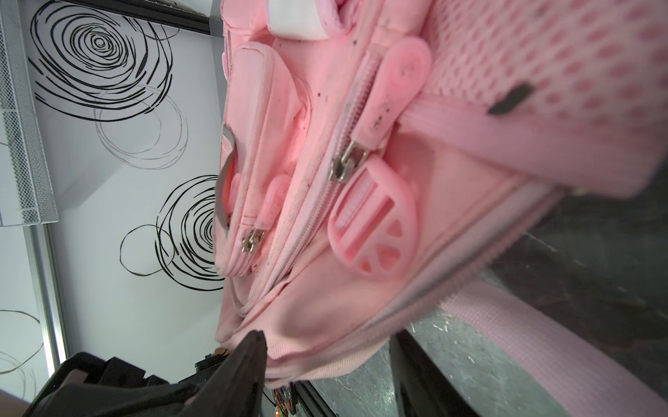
Question: In the wrist camera image, what side-to-side and up-down translation aligns the tool tip with the bag at (416,120)?
Answer: Right 0.025 m and up 0.079 m.

